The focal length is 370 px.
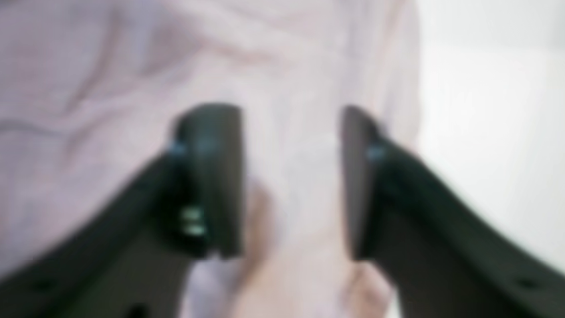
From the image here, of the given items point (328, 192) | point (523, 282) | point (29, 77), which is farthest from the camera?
point (328, 192)

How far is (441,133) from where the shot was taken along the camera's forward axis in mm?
211

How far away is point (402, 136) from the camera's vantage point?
0.202 m

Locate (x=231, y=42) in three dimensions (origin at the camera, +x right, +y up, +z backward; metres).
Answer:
(-0.023, 0.053, -0.168)

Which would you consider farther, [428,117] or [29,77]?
[428,117]

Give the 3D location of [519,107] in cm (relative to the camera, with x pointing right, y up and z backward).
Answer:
(15.3, 3.3, -23.2)

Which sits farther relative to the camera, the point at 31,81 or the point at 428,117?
the point at 428,117

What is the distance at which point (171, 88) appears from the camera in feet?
0.524

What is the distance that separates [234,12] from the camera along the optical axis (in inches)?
6.60

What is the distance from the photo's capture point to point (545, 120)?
0.240 metres

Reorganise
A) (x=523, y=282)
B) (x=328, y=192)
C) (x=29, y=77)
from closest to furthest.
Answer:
1. (x=523, y=282)
2. (x=29, y=77)
3. (x=328, y=192)

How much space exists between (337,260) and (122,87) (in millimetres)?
132

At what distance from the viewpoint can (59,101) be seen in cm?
14.5

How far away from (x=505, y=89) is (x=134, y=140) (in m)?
0.217

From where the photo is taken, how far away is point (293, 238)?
182mm

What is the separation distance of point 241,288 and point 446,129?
145 mm

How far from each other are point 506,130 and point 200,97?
7.47 inches

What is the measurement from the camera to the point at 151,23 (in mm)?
156

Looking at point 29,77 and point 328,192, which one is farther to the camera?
point 328,192

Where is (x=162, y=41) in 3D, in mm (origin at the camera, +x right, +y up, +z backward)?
(-51, 50, -158)

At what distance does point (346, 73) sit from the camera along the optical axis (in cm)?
18.8

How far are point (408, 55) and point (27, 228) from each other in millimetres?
196

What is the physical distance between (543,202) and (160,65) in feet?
0.836
